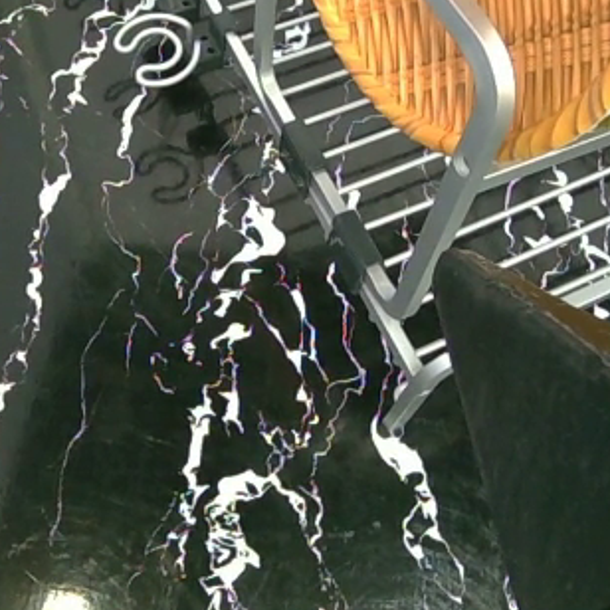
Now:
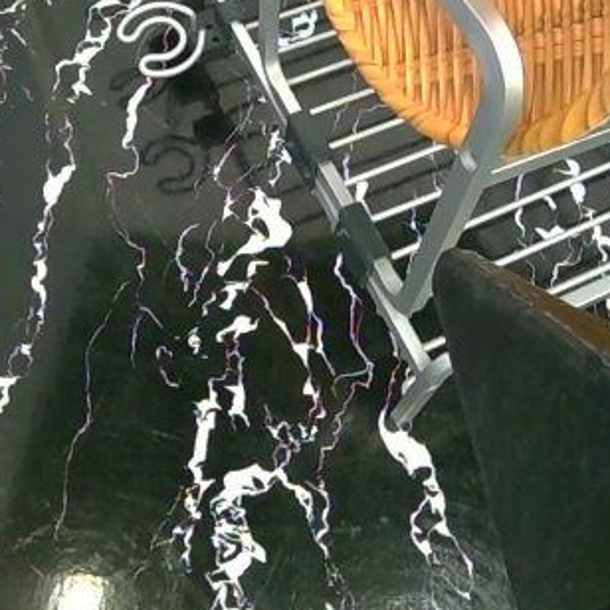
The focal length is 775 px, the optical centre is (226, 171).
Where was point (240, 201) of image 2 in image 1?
[234, 209]
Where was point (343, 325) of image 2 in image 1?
[336, 333]
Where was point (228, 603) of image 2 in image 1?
[222, 608]
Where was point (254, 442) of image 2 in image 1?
[248, 448]
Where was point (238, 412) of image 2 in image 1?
[232, 418]
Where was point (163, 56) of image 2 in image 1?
[158, 66]
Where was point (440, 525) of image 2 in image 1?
[432, 530]
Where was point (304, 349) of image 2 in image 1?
[297, 356]
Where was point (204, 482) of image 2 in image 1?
[199, 487]
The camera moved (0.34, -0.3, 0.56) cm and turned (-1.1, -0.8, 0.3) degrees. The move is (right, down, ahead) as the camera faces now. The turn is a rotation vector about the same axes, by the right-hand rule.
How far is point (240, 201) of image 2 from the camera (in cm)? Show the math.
In image 1: (234, 209)
Lens distortion: small
Without the rotation = (234, 209) rotated by (1.1, 0.8, -0.3) degrees = (245, 194)
Disparity in y = 194 − 201 = -7 px, too small to triangulate
Estimated depth ≈ 44.7 cm
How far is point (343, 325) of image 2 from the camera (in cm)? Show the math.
In image 1: (336, 333)
Lens distortion: small
Without the rotation = (336, 333) rotated by (1.1, 0.8, -0.3) degrees = (347, 317)
Disparity in y = 317 − 325 = -8 px, too small to triangulate
Estimated depth ≈ 41.0 cm
